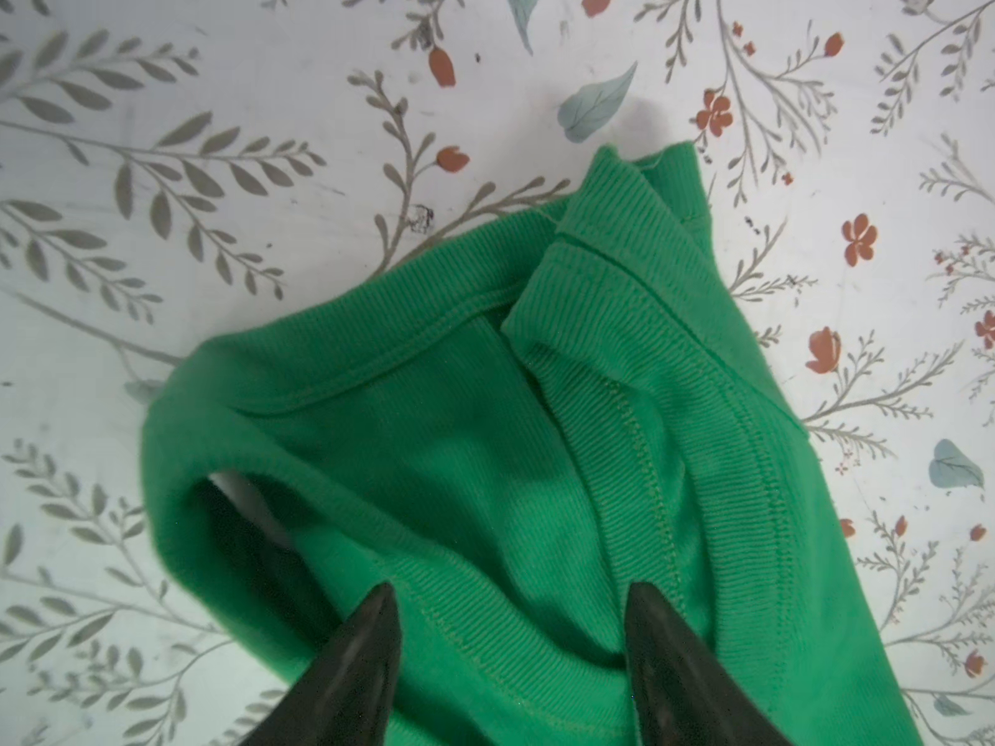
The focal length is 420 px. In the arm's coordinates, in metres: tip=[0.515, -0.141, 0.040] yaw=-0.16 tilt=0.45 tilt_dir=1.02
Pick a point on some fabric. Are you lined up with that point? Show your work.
Fabric: at (513, 433)
Spot straight below the gripper: (497, 552)
Gap right in the image ≈ 0.004 m
Gap up in the image ≈ 0.032 m
Image right, in the arm's axes = (cos(yaw), sin(yaw)) = (cos(-0.16), sin(-0.16)) = (0.987, -0.159)
Image up, in the arm's axes = (-sin(yaw), cos(yaw)) = (0.159, 0.987)
Move = gap right × image right + gap up × image up = 0.004 × (0.987, -0.159) + 0.032 × (0.159, 0.987) = (0.009, 0.031) m
Goal = tip + move = (0.515, -0.141) + (0.009, 0.031) = (0.524, -0.110) m
Distance to move = √(0.009² + 0.031²) = 0.032 m
Lined up (within 0.02 m)? 0.032 ≥ 0.02, so no
